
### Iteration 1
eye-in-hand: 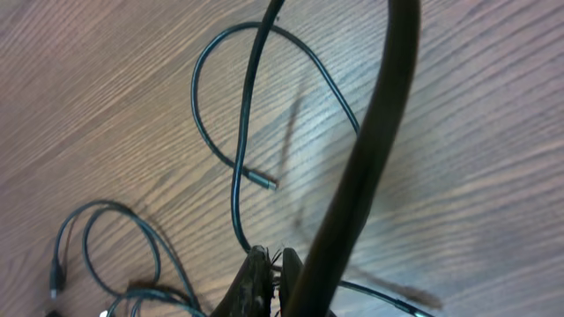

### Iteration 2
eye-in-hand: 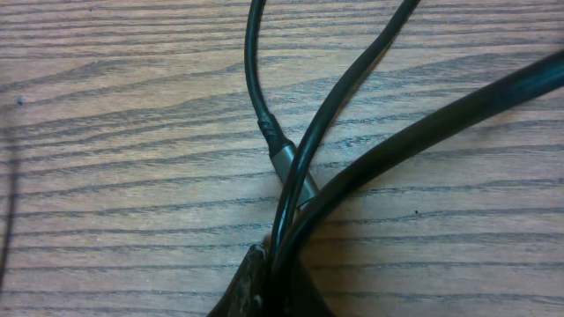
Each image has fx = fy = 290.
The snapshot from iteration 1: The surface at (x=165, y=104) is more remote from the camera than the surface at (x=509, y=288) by 6.6 centimetres.
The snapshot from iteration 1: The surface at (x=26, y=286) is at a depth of 36.1 centimetres.
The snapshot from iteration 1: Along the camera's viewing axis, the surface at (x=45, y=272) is 35.1 centimetres out.
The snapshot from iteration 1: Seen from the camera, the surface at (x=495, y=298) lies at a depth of 22.4 centimetres.
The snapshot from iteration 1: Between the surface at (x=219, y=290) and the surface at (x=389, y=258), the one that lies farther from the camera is the surface at (x=219, y=290).
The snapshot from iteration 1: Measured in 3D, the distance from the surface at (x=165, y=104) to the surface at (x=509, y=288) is 34.0 centimetres.
